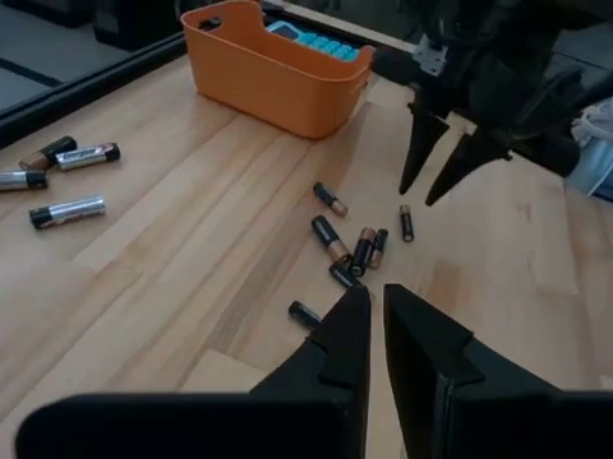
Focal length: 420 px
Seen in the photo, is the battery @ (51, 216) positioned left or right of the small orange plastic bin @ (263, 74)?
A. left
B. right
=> A.
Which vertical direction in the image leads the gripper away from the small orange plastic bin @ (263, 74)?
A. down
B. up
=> A.
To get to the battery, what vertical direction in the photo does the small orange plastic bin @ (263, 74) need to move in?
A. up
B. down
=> B.
